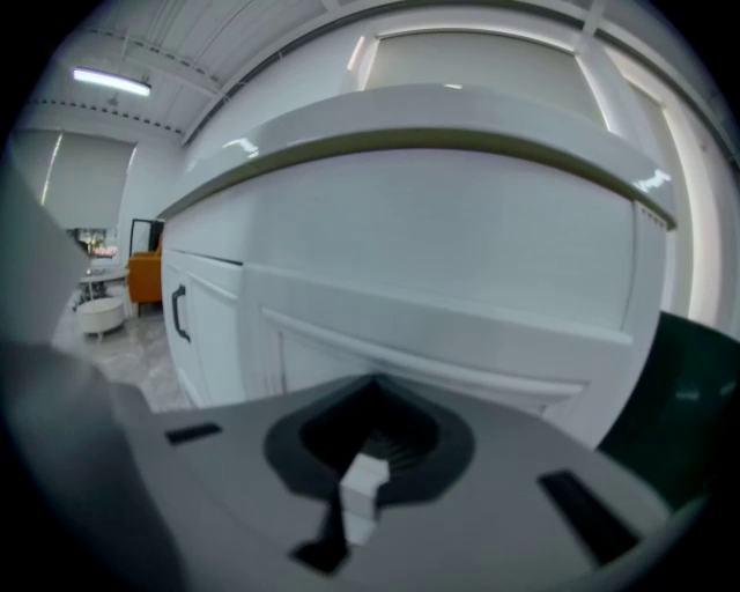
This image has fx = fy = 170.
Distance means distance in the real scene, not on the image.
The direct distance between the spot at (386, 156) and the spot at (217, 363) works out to 0.315 metres.
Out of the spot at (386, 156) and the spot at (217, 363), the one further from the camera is the spot at (217, 363).
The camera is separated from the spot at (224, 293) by 0.166 metres.
